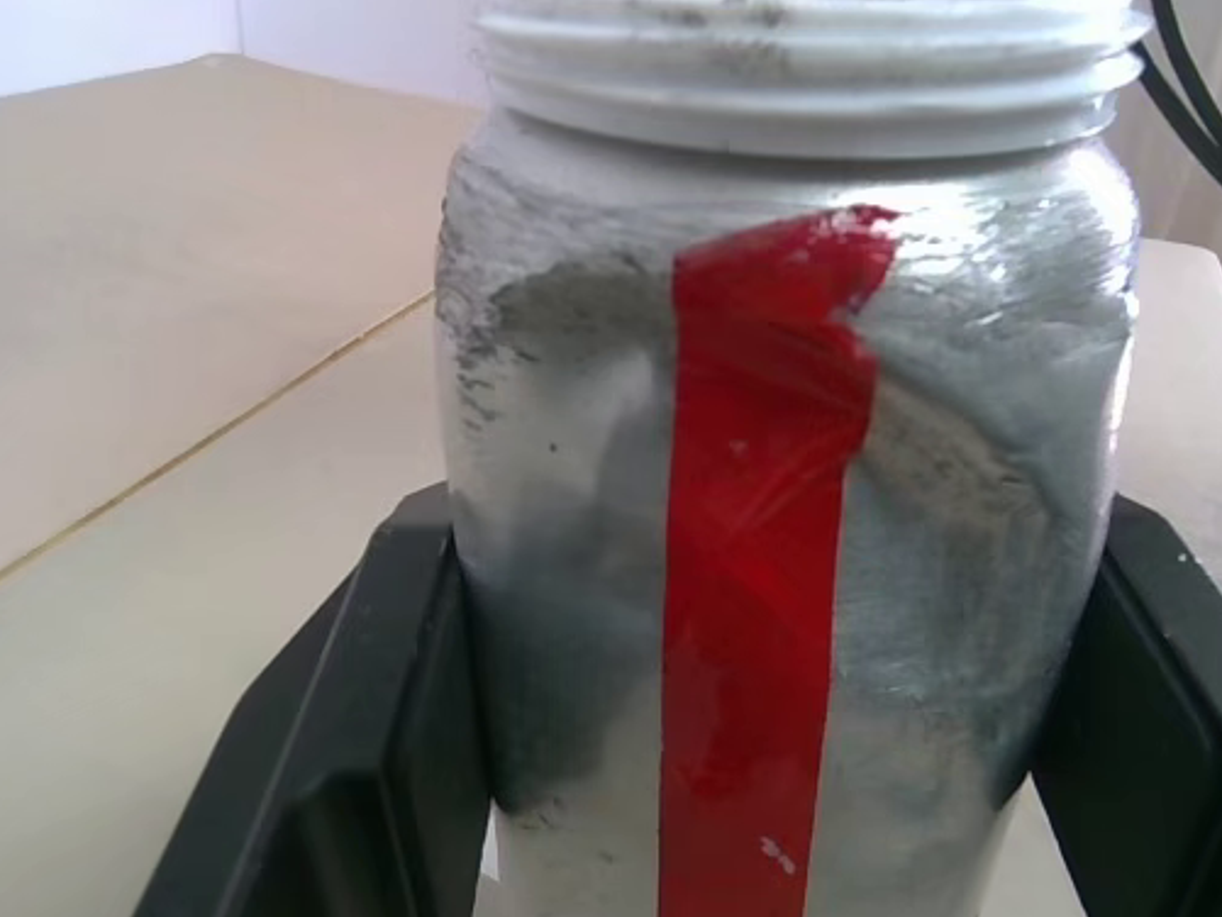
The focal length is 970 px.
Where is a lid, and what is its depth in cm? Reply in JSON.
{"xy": [793, 67], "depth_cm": 5.4}
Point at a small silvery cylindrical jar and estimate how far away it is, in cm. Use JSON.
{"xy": [784, 291], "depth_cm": 5.6}
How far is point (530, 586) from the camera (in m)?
0.068
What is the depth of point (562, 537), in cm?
6.5
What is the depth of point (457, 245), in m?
0.066
